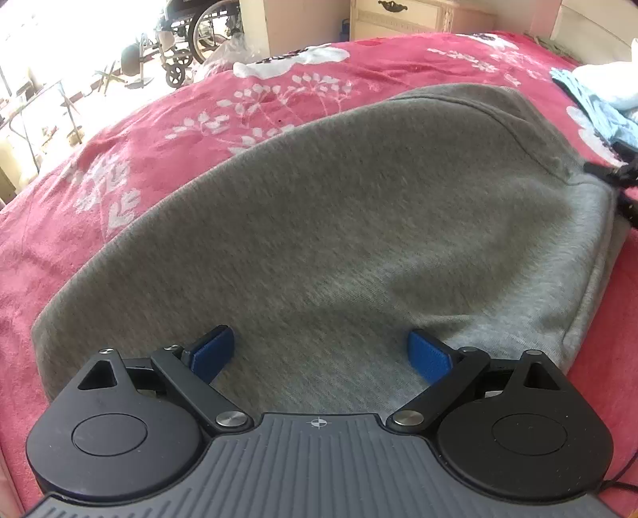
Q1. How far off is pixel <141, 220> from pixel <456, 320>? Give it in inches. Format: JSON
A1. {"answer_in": 7.1}

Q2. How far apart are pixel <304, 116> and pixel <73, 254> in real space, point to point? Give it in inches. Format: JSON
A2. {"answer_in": 9.8}

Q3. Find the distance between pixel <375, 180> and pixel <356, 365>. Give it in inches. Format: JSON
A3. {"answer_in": 4.4}

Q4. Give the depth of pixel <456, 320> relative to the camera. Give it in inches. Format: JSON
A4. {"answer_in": 5.7}

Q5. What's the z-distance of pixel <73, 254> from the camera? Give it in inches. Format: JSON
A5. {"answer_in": 7.5}

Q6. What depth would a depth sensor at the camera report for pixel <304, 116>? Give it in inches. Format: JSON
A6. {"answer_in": 10.6}

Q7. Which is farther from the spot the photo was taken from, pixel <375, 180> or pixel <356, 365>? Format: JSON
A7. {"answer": "pixel <375, 180>"}

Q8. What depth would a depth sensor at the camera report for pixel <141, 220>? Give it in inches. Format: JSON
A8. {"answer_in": 5.7}

